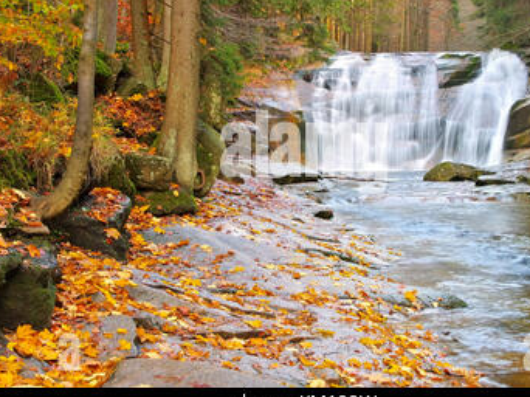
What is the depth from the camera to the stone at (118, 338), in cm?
368.8
